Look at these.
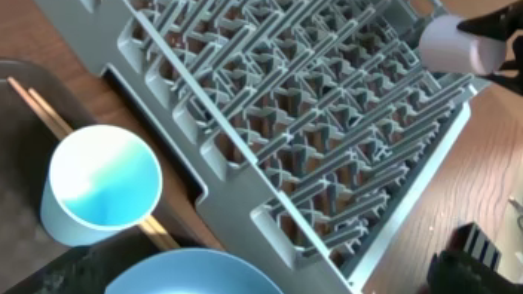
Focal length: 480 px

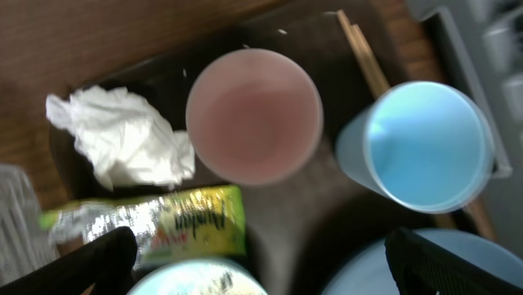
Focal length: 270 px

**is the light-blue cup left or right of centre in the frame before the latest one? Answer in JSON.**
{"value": "left"}

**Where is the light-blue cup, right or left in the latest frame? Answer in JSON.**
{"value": "right"}

